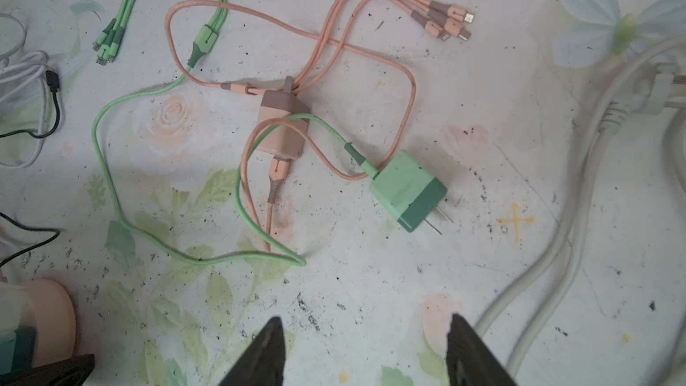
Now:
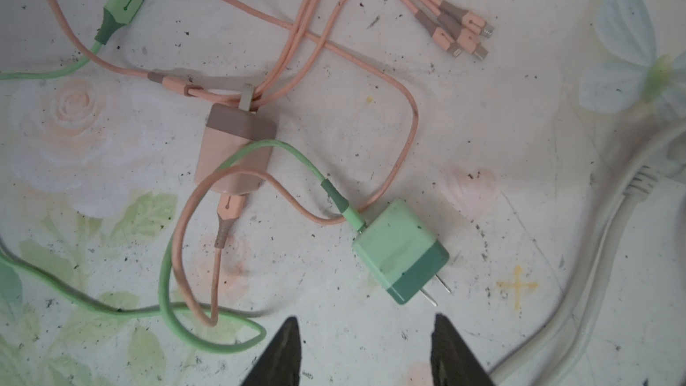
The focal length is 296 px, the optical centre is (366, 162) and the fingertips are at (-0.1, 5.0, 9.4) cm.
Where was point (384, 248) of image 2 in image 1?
[393, 187]
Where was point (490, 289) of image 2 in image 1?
[491, 225]
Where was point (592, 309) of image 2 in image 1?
[581, 232]
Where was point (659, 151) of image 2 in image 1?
[623, 87]
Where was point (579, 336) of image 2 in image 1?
[573, 257]
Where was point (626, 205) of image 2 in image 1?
[601, 139]
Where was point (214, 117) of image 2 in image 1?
[264, 100]
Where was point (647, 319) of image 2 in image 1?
[644, 243]
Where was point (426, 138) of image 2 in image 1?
[427, 107]
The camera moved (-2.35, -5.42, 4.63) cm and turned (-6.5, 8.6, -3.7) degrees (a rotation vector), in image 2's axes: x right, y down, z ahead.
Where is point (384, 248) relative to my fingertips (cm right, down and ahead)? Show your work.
Match in image 1: (393, 187)
Lens distortion: small
Corrected for the turn = (393, 187) rotated by (6.5, -8.6, 3.7) degrees = (348, 154)
Parallax in y = 154 − 248 = -94 px
Pixels from centre = 154 − 162 = -8 px
Depth = (focal length × move down − pixels from centre × move ahead) ÷ parallax = (296 × (-5.42) − (-8) × 4.63) ÷ (-94) = (-1604.32 − (-37.04)) ÷ (-94) = -1567.28 ÷ (-94) = 16.7 cm
Right of the camera ≈ 1.0 cm
Down from the camera ≈ 4.5 cm
From the fingertips = (right, down, depth) − fingertips = (1.0, 4.5, 16.7) − (-0.1, 5.0, 9.4) = (1.1, -0.5, 7.3) cm
Between the fingers? no
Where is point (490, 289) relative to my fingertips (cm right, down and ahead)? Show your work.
Match in image 1: (491, 225)
Lens distortion: small
Corrected for the turn = (491, 225) rotated by (6.5, -8.6, 3.7) degrees = (437, 194)
Parallax in y = 194 − 289 = -95 px
Pixels from centre = 194 − 162 = 32 px
Depth = (focal length × move down − pixels from centre × move ahead) ÷ parallax = (296 × (-5.42) − 32 × 4.63) ÷ (-95) = (-1604.32 − 148.16) ÷ (-95) = -1752.48 ÷ (-95) = 18.4 cm
Right of the camera ≈ 7.7 cm
Down from the camera ≈ 7.3 cm
From the fingertips = (right, down, depth) − fingertips = (7.7, 7.3, 18.4) − (-0.1, 5.0, 9.4) = (7.8, 2.3, 9.0) cm
Between the fingers? no
